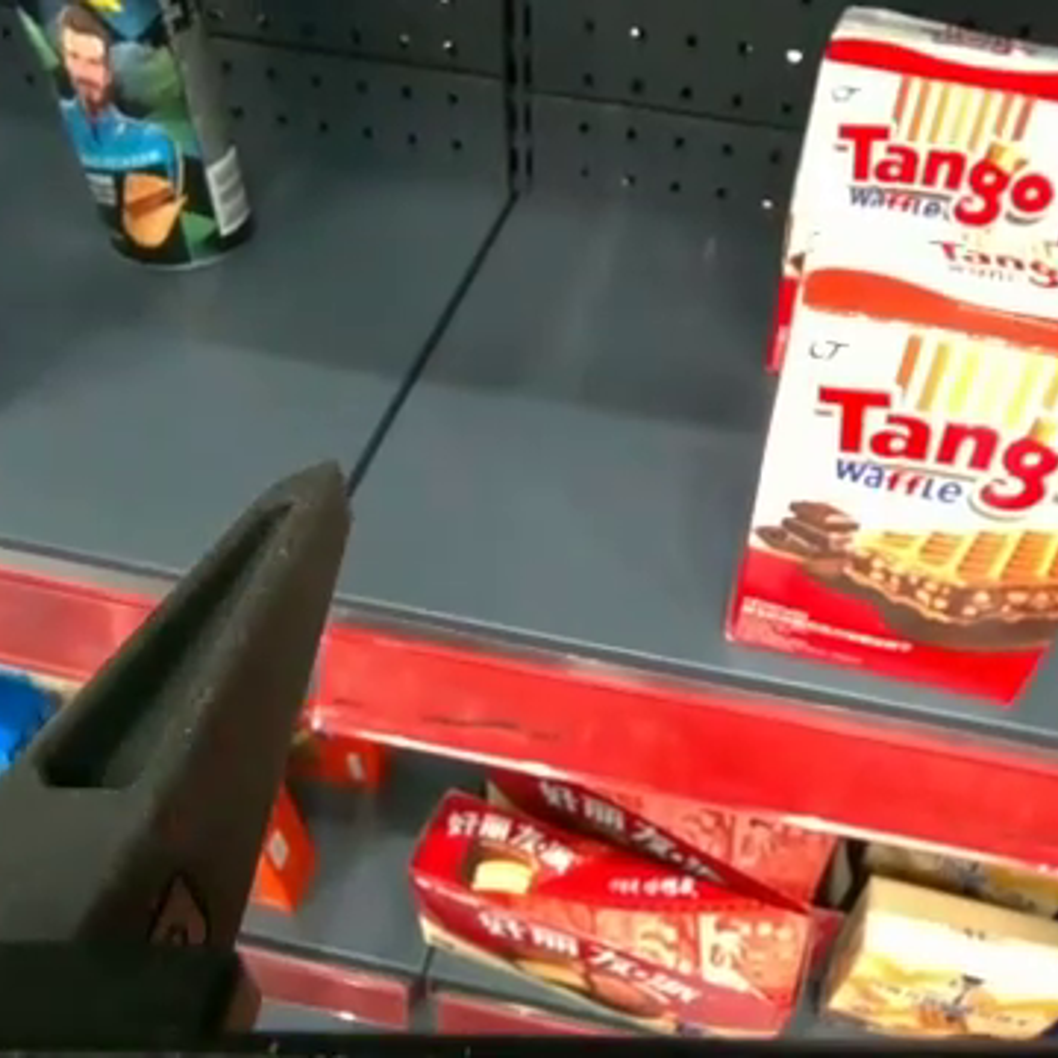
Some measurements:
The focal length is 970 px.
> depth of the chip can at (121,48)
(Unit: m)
It's about 0.379 m away.
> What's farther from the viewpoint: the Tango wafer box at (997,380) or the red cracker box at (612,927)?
I think the red cracker box.
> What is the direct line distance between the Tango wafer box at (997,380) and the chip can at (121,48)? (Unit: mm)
My estimate is 365 mm.
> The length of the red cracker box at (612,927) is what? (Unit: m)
Roughly 0.247 m.
